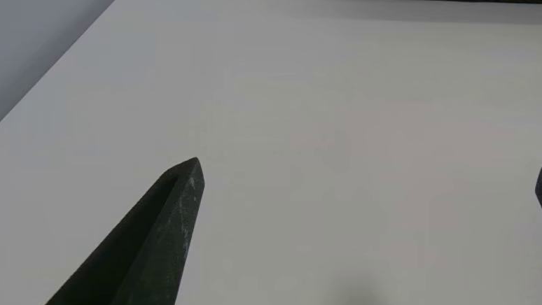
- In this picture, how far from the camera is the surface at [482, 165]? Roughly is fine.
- 25 centimetres
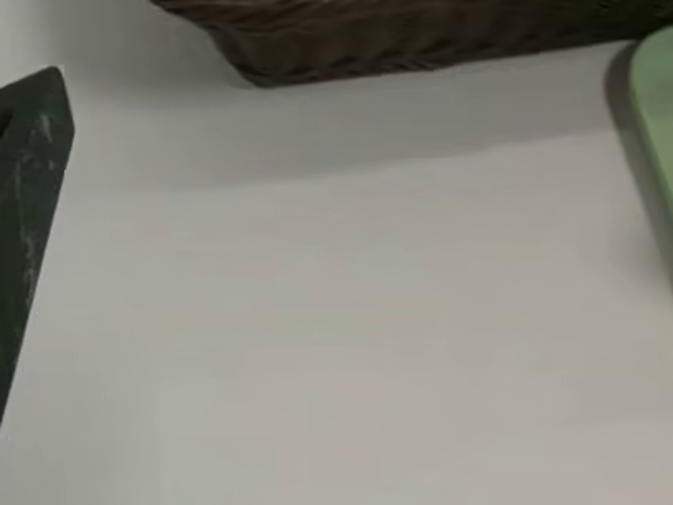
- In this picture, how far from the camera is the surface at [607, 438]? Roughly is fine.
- 40 centimetres
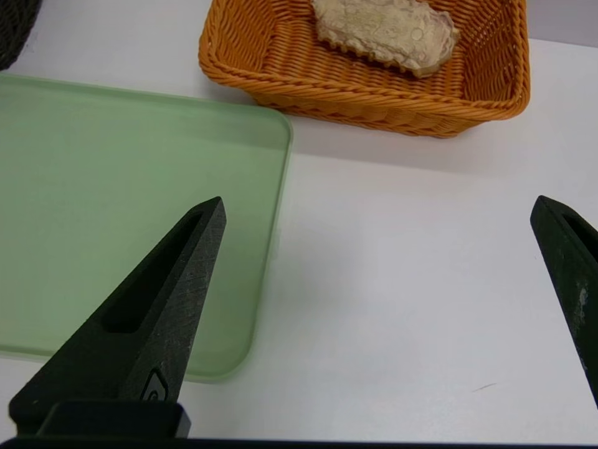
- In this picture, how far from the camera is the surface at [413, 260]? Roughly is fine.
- 37 centimetres
